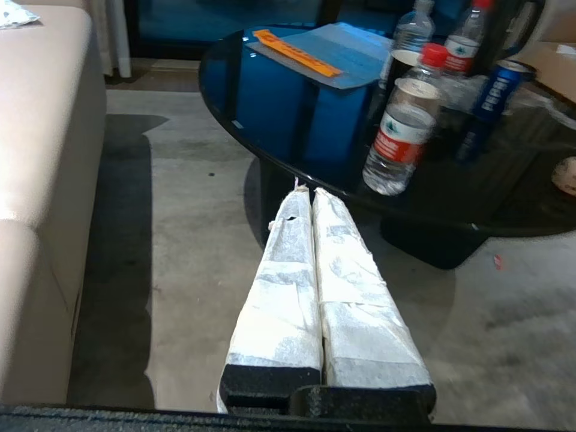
Question: I want to know how far the surface at (33,329) is from the camera.
Answer: About 0.423 meters

Question: Kindly provide the distance between the surface at (570,94) and the surface at (238,293).
Answer: About 1.830 meters

Question: Is the surface at (148,33) more than 3 meters from where the picture was taken? True or false?
Answer: False

Question: Determine whether the surface at (489,330) is positioned farther from the camera than the surface at (570,94). True or false?
Answer: False

Question: Am I right that the surface at (122,163) is closer to the camera than the surface at (238,293), or not? True or false?
Answer: False

Question: Given 0.2 meters, is the surface at (51,364) nearer the camera than that? True or false?
Answer: False

Question: Estimate how far the surface at (51,364) lies from the surface at (489,330) in the physical scene.
Answer: About 0.943 meters

